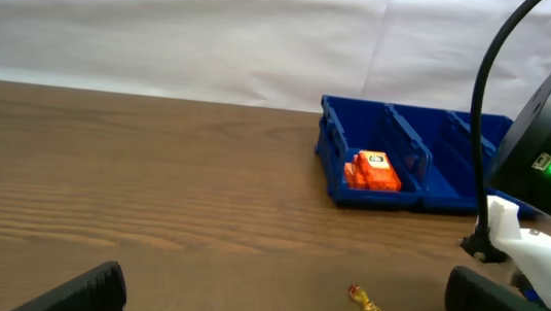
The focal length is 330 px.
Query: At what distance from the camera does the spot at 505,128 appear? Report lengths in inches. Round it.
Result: About 19 inches.
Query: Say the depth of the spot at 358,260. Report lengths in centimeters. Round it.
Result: About 33 centimeters.
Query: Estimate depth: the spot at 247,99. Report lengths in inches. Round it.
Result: About 24 inches.
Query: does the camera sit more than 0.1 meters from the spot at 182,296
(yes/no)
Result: Yes.
